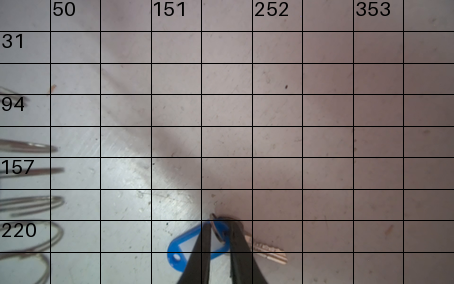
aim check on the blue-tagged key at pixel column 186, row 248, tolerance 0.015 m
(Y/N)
N

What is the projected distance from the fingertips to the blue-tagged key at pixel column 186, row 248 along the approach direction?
Looks like 0.006 m.

